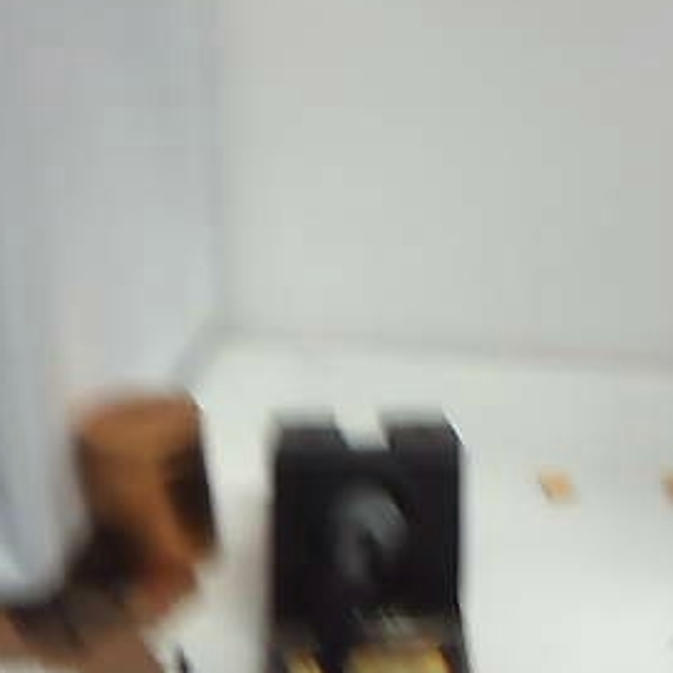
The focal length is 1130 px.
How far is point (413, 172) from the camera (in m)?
0.577
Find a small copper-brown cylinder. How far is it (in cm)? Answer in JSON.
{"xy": [140, 445], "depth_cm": 40.8}
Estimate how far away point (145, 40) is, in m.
0.448
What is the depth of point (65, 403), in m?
0.407
